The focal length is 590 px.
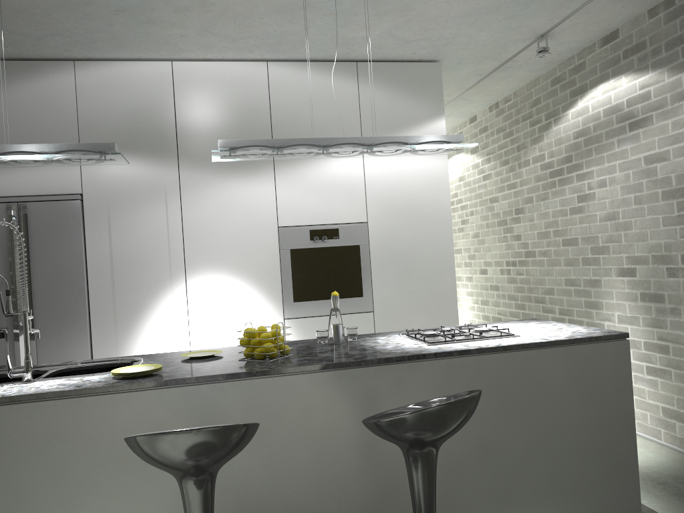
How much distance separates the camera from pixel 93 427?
2412 millimetres

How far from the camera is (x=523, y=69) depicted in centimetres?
519

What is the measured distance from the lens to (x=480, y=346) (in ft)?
9.20

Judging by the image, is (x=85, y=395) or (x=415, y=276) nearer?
(x=85, y=395)

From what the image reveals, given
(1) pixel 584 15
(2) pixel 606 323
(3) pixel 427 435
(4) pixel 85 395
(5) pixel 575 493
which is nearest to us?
(3) pixel 427 435

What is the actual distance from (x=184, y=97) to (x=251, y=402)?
2677mm

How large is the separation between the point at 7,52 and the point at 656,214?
458 centimetres

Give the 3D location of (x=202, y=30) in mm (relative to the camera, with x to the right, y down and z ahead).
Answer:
(-918, -1483, 3885)

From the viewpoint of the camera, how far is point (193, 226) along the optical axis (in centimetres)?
436

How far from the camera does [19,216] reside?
408cm

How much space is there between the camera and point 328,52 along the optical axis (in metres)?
4.45

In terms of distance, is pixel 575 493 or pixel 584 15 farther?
pixel 584 15

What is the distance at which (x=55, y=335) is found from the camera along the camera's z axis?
4.11 meters

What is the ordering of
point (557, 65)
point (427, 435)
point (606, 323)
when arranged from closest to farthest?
point (427, 435) < point (606, 323) < point (557, 65)

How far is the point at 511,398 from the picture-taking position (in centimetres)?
279

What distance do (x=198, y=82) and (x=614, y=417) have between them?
351 cm

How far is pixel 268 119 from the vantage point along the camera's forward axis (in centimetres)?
449

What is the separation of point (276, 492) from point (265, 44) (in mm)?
3024

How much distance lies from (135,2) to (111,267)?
71.1 inches

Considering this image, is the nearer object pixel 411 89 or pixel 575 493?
pixel 575 493

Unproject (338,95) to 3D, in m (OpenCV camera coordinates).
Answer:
(-0.03, -1.25, 4.61)

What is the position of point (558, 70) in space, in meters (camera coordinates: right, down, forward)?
(1.86, -1.60, 5.09)

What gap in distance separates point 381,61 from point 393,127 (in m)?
0.55
